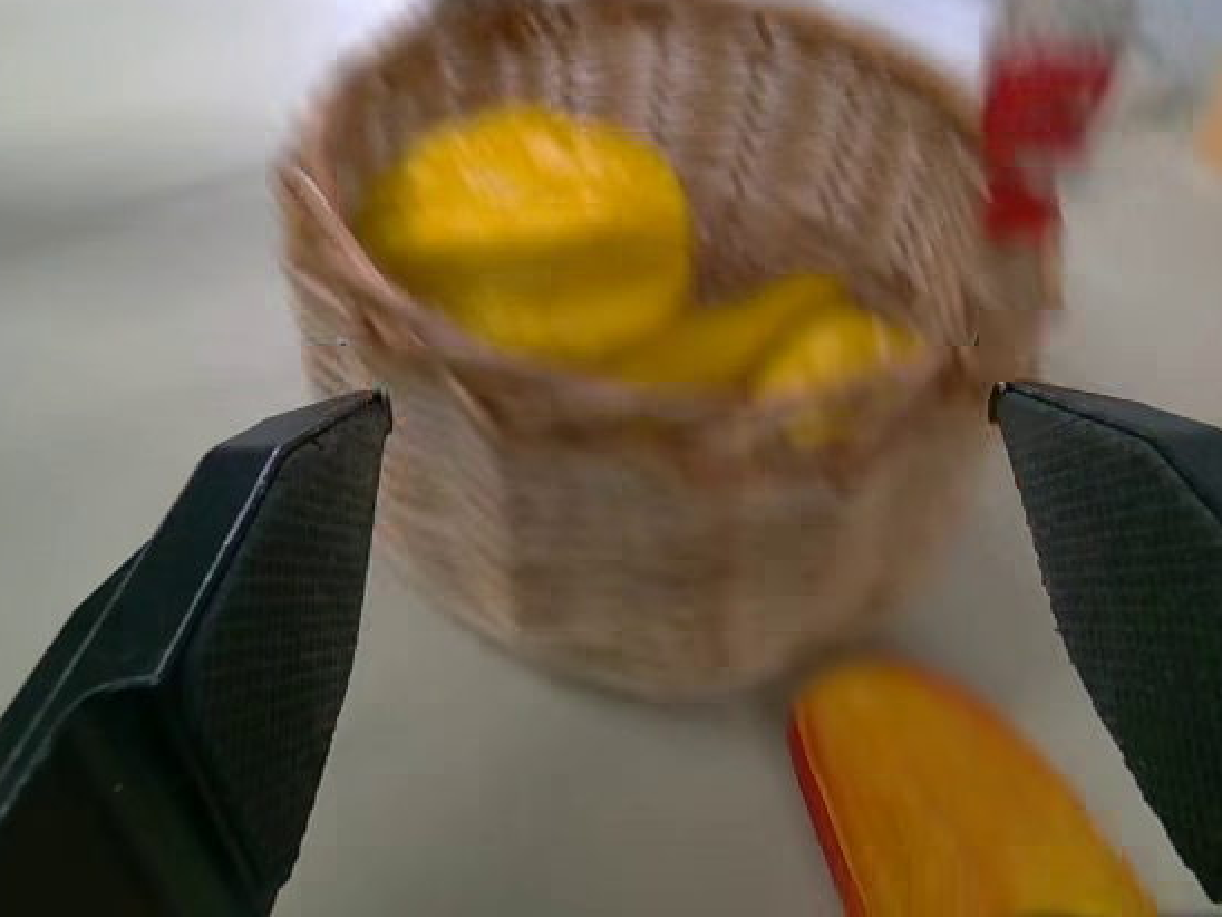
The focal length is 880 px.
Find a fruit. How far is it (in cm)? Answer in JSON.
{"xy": [536, 224], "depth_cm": 22.0}
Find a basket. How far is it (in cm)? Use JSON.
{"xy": [650, 547], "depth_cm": 16.8}
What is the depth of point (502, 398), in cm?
15.2
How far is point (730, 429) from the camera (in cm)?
14.8
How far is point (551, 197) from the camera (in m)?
0.223
